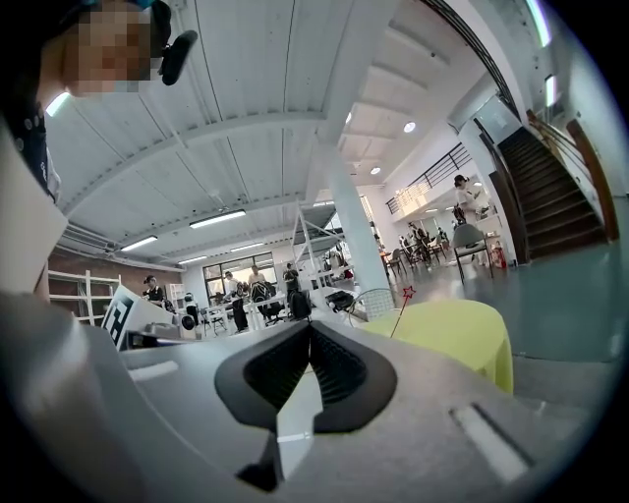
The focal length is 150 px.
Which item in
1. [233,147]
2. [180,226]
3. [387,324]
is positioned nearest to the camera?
[387,324]

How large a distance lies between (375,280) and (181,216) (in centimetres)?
385.7

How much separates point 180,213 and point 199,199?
0.677 metres

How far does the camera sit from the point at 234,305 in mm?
3474

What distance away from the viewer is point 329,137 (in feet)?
5.401

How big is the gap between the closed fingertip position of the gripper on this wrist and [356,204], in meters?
1.660

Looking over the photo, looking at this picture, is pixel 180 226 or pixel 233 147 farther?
pixel 180 226

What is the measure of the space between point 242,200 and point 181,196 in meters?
1.207

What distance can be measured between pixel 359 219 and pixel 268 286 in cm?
242.8

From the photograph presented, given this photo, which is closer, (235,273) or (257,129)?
(257,129)

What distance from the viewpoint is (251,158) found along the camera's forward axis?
76.43 inches

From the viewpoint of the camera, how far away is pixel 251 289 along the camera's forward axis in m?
2.833

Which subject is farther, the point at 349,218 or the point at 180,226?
the point at 180,226

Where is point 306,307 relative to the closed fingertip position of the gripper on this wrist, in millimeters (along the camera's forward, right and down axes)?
(2165, -64, 878)

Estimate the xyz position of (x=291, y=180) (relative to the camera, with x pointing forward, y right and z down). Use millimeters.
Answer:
(2738, -373, -1331)

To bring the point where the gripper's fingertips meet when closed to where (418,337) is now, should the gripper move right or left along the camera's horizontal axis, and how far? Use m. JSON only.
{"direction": "right", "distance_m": 0.417}

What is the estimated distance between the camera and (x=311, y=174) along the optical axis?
2596mm

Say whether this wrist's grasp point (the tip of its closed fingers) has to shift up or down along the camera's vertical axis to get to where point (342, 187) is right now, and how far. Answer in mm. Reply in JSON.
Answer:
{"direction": "up", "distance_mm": 761}

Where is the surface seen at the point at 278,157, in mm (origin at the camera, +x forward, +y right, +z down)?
(2089, -498, -1420)

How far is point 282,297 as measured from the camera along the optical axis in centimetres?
303.2

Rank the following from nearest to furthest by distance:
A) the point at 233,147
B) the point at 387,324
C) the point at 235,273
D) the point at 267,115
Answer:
the point at 387,324, the point at 267,115, the point at 233,147, the point at 235,273

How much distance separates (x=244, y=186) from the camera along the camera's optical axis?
2.502 m

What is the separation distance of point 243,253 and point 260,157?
2.950 meters

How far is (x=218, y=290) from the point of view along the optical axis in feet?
12.695

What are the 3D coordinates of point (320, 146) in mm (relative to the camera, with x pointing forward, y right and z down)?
(1734, 136, -1338)

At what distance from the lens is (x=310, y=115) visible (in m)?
1.398

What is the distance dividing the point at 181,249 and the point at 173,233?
1.002m
